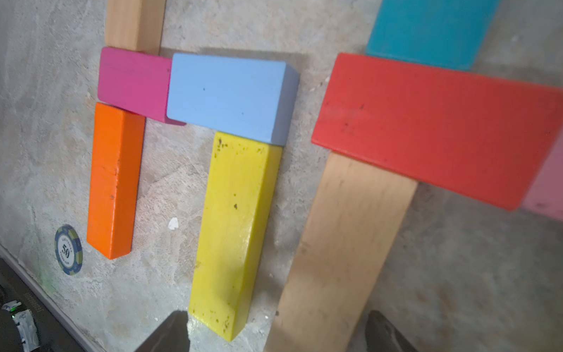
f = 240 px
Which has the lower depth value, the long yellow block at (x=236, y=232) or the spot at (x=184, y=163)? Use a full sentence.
Of the long yellow block at (x=236, y=232) and the spot at (x=184, y=163), the shallower in depth is the long yellow block at (x=236, y=232).
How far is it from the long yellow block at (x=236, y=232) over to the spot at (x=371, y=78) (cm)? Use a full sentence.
The Euclidean distance from the long yellow block at (x=236, y=232) to the spot at (x=371, y=78) measures 7.6 cm.
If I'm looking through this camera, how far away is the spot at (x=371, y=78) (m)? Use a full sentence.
From the lens, the spot at (x=371, y=78) is about 0.077 m away.
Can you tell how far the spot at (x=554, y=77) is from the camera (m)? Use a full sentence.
From the lens, the spot at (x=554, y=77) is about 0.072 m away.
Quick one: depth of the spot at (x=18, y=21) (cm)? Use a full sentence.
Looking through the camera, the spot at (x=18, y=21) is about 21.1 cm away.
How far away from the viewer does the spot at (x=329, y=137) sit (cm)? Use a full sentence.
In camera coordinates, the spot at (x=329, y=137) has a depth of 8.4 cm.
